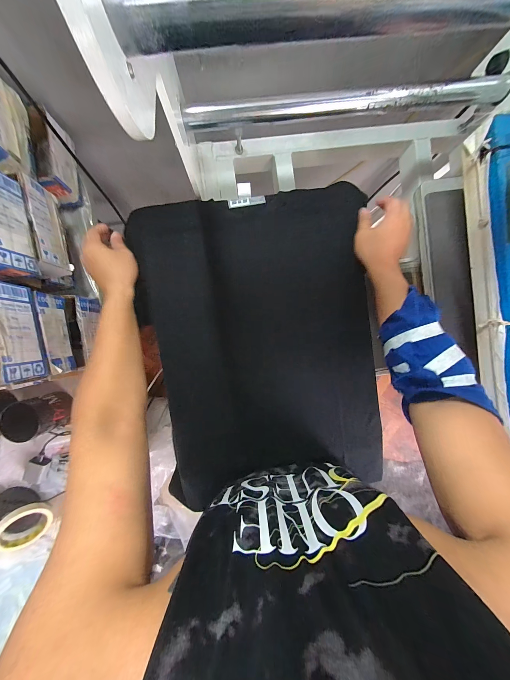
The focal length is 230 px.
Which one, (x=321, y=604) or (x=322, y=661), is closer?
(x=322, y=661)

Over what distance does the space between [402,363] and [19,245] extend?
605mm

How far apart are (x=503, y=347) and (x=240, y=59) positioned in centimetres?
69.4

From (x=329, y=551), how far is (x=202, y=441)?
30.2 cm

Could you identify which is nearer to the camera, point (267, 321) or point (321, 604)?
point (321, 604)

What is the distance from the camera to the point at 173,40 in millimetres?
141

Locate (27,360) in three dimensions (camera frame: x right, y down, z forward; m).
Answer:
(-0.350, 0.032, 0.350)

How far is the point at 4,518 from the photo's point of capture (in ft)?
1.629

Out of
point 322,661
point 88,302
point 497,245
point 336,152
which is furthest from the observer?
point 336,152

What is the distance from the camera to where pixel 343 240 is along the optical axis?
0.437 meters

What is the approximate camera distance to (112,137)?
1.856ft

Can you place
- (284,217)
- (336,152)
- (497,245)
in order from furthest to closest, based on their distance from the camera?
(336,152), (284,217), (497,245)

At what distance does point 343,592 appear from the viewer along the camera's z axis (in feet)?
0.538

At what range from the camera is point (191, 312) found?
438mm

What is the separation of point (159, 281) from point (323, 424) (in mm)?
415

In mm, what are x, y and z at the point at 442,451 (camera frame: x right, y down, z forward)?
(207, 124, 251)

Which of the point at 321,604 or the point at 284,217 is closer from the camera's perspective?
the point at 321,604

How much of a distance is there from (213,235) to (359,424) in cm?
45.9

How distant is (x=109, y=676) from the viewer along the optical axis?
135 mm

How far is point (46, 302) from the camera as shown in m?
0.412

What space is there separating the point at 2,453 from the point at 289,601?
29.92 inches

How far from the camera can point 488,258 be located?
0.344 m

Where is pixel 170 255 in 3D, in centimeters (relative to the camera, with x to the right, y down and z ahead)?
(-15.3, -15.3, 41.2)
